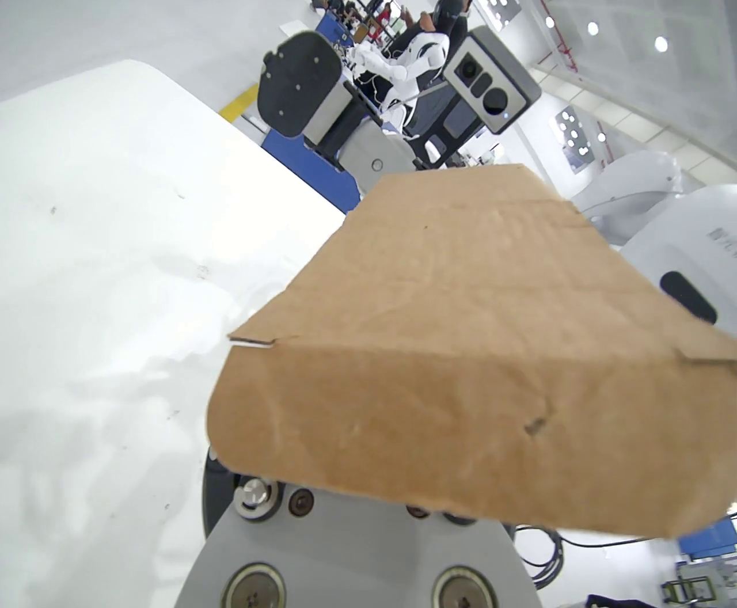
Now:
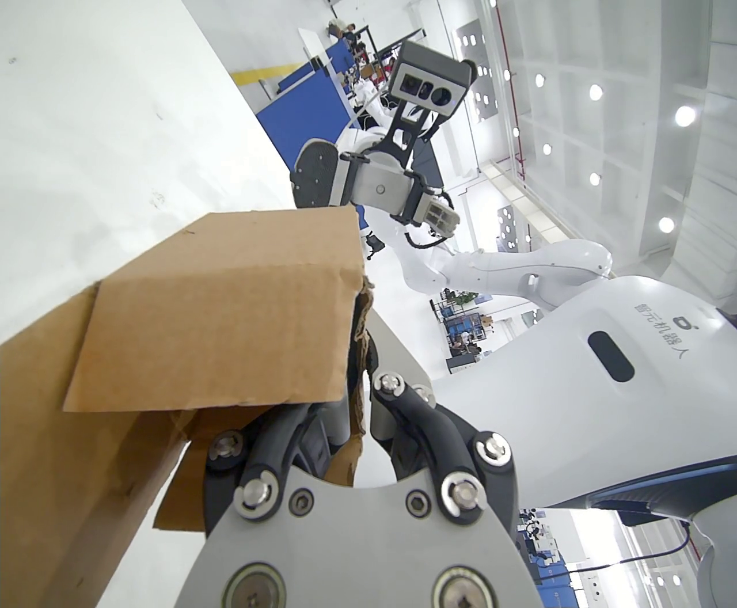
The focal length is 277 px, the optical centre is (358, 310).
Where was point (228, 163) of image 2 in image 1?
[250, 208]
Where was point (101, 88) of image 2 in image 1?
[130, 199]
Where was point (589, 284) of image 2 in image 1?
[657, 207]
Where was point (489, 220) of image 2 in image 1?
[549, 132]
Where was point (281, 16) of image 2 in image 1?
[264, 16]
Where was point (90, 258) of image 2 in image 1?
[169, 343]
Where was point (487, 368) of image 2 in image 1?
hidden
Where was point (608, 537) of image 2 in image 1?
out of view
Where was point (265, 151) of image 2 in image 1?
[280, 178]
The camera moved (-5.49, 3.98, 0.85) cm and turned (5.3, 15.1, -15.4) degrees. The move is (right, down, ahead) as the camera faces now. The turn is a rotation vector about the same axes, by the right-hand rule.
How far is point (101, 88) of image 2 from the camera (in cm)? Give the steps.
Match in image 1: (130, 199)
Lens distortion: too large to triangulate
Estimated depth: about 27.4 cm
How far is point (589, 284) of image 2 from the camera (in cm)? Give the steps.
Match in image 1: (657, 207)
Lens distortion: too large to triangulate
Estimated depth: about 44.2 cm
